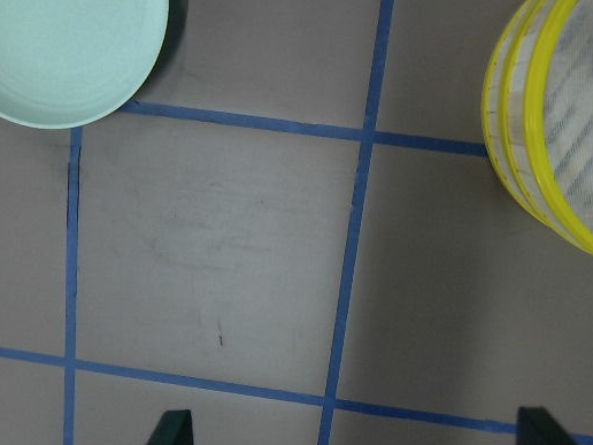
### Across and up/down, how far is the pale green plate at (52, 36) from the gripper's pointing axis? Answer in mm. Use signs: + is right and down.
-220, -185

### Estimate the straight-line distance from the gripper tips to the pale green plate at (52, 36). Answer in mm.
407

